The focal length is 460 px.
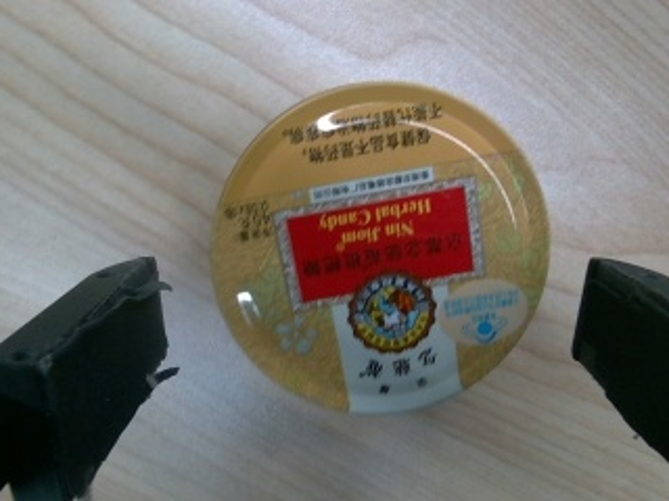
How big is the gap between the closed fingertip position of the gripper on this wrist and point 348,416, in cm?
4.1

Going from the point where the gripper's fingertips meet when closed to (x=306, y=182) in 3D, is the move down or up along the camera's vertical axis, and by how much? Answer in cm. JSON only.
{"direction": "up", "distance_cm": 1.9}

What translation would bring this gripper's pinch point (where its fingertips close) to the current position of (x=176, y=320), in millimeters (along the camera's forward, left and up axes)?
(4, 49, -12)

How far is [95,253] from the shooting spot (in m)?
0.112

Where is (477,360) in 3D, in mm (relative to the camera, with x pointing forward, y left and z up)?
(97, -31, -23)

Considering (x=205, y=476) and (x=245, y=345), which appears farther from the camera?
(x=205, y=476)

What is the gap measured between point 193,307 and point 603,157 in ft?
0.362

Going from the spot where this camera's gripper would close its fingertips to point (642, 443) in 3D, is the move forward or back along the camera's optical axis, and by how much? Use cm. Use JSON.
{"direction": "forward", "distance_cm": 2.0}

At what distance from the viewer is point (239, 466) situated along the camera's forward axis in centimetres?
12.6

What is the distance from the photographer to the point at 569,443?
13.1 cm

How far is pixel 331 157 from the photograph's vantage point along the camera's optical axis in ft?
0.285

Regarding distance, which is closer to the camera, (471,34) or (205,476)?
(471,34)

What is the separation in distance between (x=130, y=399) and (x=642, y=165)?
0.127 meters

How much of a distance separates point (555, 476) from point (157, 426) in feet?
0.376

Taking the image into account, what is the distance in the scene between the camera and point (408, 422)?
12.6cm

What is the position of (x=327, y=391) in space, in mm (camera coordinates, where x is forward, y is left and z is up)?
(97, 2, -30)

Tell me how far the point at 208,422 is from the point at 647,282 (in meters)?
0.107

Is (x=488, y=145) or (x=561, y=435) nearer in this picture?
(x=488, y=145)

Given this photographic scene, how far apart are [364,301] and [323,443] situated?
55 millimetres

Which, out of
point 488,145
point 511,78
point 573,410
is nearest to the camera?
point 488,145

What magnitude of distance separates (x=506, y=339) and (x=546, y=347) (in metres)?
0.035

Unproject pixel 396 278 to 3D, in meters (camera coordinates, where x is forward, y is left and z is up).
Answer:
(0.093, -0.013, -0.006)

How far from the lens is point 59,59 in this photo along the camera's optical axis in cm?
10.3

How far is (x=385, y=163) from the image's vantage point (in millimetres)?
88

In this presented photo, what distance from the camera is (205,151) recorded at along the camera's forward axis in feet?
0.356

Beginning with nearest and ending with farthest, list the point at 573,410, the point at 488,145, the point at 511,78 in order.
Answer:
the point at 488,145 < the point at 511,78 < the point at 573,410

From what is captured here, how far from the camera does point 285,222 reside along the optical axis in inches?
3.50
